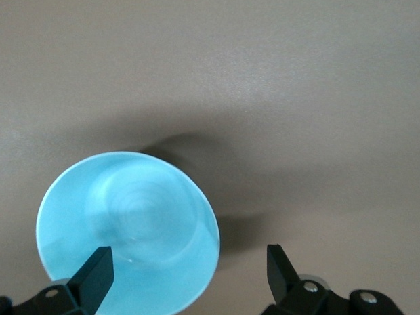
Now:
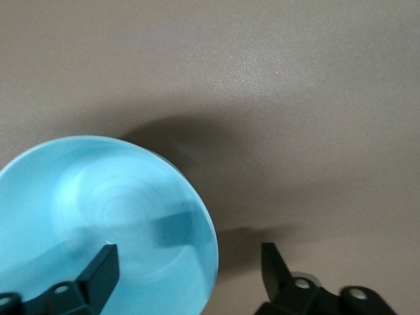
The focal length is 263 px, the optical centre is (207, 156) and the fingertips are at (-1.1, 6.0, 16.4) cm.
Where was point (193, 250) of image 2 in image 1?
[199, 239]
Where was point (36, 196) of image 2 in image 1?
[76, 197]
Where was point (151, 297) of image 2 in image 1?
[164, 280]
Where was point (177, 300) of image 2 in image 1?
[187, 279]
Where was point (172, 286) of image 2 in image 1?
[181, 270]
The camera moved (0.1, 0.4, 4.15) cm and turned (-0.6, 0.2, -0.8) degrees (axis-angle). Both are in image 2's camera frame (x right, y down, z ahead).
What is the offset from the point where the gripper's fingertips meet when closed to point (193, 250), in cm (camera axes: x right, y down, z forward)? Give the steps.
Match in image 1: (199, 239)
Lens distortion: small
Without the rotation = (199, 239) rotated by (0.6, -0.2, 0.8) degrees = (197, 236)
Disparity in y = 236 - 250 = -14 px
Pixels from centre = 236 - 156 = 80 px
Depth = (focal length * move down - pixels from centre * move ahead) / disparity = (263 * 0.4 - 80 * 4.15) / (-14) = (105.2 - 332) / (-14) = -226.8 / (-14) = 16.2 cm
Right of the camera = (x - centre x) * depth / focal length = (193 - 207) * 16.2 / 263 = -0.9 cm
Down from the camera = (y - centre y) * depth / focal length = (250 - 156) * 16.2 / 263 = 5.8 cm
Offset = (right, down, depth) - fingertips = (-0.9, 5.8, 16.2) - (-1.1, 6.0, 16.4) = (0.2, -0.2, -0.2) cm
Between the fingers? yes
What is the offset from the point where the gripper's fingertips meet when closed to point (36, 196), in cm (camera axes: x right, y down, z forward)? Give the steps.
Match in image 1: (76, 197)
Lens distortion: small
Without the rotation = (76, 197) rotated by (0.6, -0.2, 0.8) degrees = (75, 192)
Disparity in x = 75 - 36 = 39 px
Pixels from centre = 75 - 207 = -132 px
Depth = (focal length * move right - pixels from centre * move ahead) / disparity = (263 * 0.1 - (-132) * 4.15) / 39 = (26.3 - (-547.8)) / 39 = 574.1 / 39 = 14.7 cm
Right of the camera: about -9.7 cm
Down from the camera: about 2.3 cm
Offset = (right, down, depth) - fingertips = (-9.7, 2.3, 14.7) - (-1.1, 6.0, 16.4) = (-8.6, -3.7, -1.7) cm
Between the fingers? no
